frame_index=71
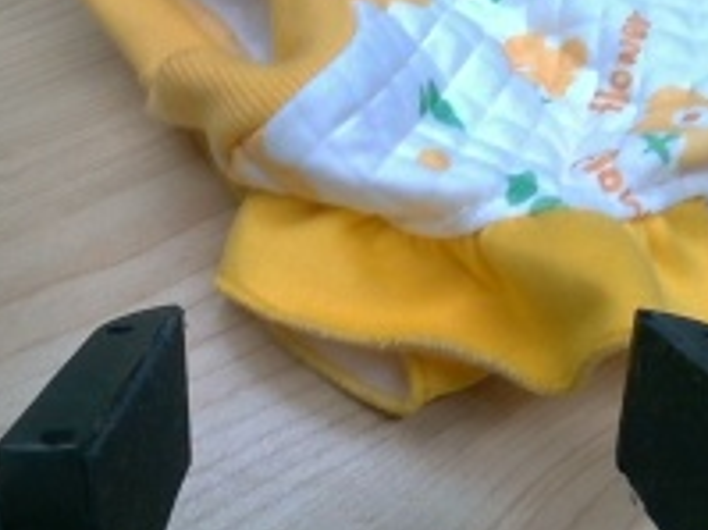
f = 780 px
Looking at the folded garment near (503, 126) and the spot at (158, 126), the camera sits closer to the folded garment near (503, 126).
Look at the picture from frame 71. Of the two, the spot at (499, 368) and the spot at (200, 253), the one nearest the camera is the spot at (499, 368).
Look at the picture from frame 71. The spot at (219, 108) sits 14.7 cm from the camera.
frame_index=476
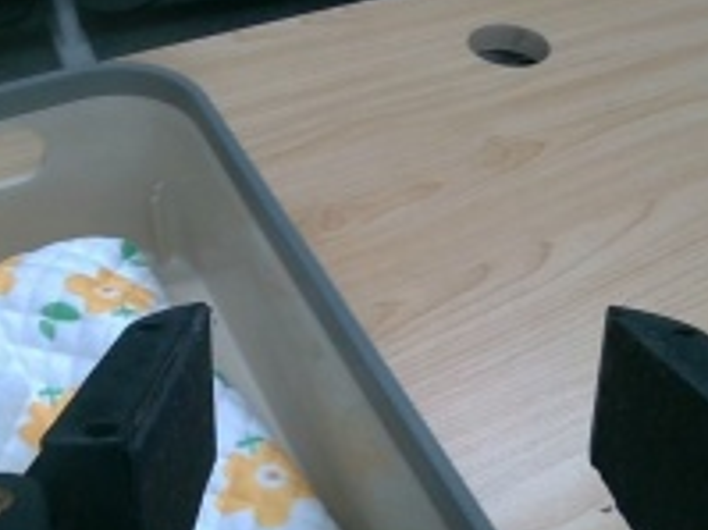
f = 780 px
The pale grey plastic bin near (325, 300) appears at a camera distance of 20.4 cm.
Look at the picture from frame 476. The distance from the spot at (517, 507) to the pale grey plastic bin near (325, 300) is 11.2 cm.
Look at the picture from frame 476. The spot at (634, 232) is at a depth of 36.2 cm.
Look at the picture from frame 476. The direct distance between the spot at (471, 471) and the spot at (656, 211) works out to 17.5 cm.
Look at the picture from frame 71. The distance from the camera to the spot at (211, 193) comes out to 18.2 cm.
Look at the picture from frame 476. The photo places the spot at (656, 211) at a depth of 37.3 cm.
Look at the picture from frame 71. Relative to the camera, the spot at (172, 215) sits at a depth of 17.8 cm.
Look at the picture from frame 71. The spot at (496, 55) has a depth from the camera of 18.1 cm.
